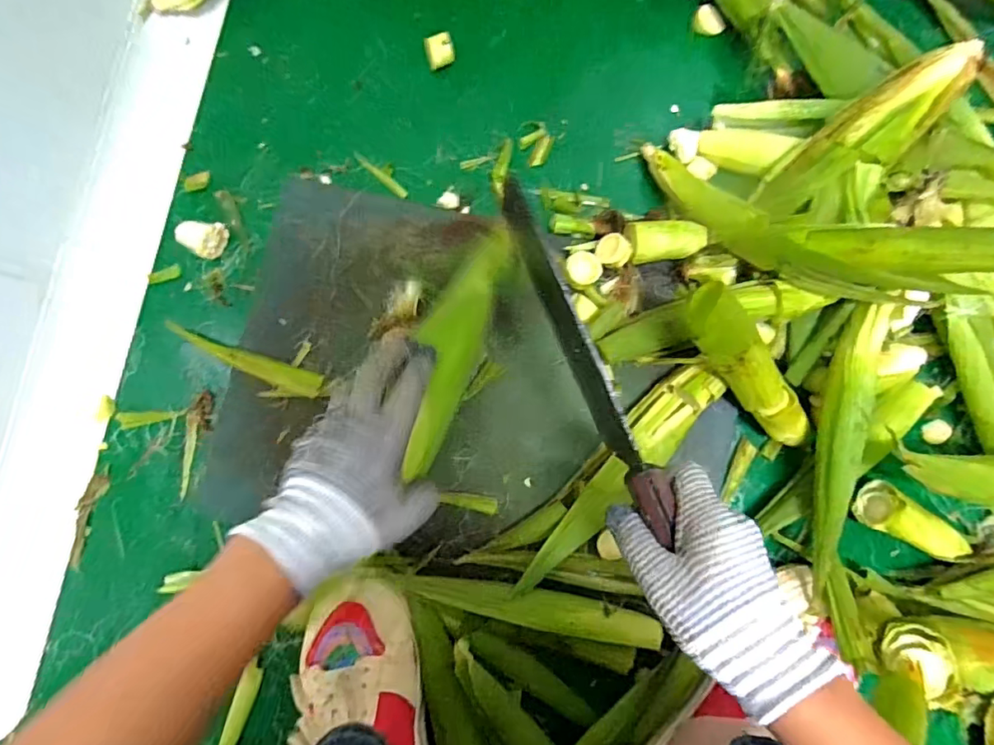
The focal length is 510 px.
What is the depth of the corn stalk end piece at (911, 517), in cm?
41.9
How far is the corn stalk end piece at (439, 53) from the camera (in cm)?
46.9
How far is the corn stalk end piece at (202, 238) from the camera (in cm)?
46.2
